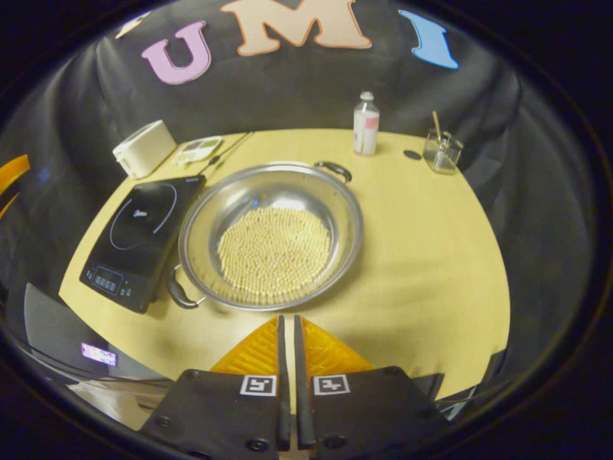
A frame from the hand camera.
<question>distance from camera to point <269, 224>? Use centimetres.</question>
<answer>36.5 centimeters</answer>
<question>How far off is point <179, 293> from point <269, 224>? Use centimetres.</question>
<answer>20.6 centimeters</answer>
<question>which one closer to camera, point <272, 87> or point <160, 203>?</question>
<answer>Point <160, 203></answer>
<question>Judging from the image, how far is point <160, 203> from point <197, 124>? Use centimetres.</question>
<answer>45.5 centimeters</answer>
<question>Check whether point <179, 293> lies at a greater depth than point <383, 204>. True or false?</question>
<answer>False</answer>
<question>Point <197, 124> and point <394, 227>: which is further from the camera?</question>
<answer>Point <197, 124></answer>
<question>Roughly how far is point <272, 87> from point <383, 204> in the actual scene? Use centimetres.</question>
<answer>49.7 centimeters</answer>
